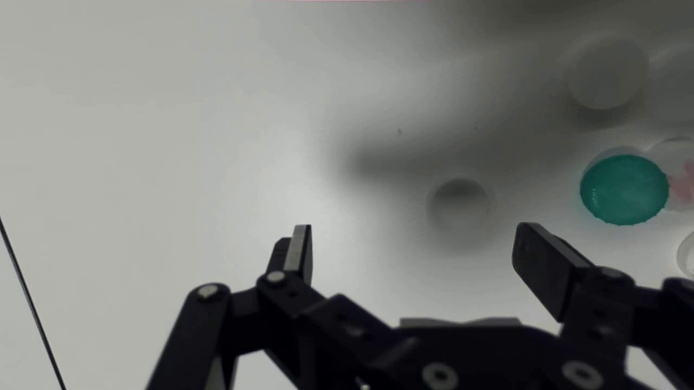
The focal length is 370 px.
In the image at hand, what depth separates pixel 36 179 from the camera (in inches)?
10.32

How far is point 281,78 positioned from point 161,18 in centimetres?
8.4

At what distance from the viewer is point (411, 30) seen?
21.5cm

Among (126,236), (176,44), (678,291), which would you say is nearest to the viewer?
(678,291)

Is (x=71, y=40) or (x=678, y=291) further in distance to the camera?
(x=71, y=40)

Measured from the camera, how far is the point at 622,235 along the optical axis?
22.5cm

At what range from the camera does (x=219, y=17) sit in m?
0.226

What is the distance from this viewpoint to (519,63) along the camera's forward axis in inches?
8.36

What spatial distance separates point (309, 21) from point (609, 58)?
0.170 metres

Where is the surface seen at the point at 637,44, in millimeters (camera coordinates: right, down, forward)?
(162, -82, 203)

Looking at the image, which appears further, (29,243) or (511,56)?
(29,243)

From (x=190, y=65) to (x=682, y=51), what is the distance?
0.926 feet

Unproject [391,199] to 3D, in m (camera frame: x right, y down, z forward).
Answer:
(0.032, 0.003, 0.237)

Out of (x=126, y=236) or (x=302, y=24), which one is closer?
(x=302, y=24)

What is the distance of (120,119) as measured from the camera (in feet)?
0.808

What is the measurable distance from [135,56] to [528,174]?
256mm

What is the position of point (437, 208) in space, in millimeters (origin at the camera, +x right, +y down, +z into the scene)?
(61, 9, 235)

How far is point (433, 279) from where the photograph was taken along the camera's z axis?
0.245m

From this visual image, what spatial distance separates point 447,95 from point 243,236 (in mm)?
161

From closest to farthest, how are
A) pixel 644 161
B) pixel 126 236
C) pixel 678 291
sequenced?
1. pixel 678 291
2. pixel 644 161
3. pixel 126 236

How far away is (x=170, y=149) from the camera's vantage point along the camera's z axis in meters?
0.247

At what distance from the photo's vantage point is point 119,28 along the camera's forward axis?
0.768 feet

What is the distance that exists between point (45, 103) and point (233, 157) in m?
0.134
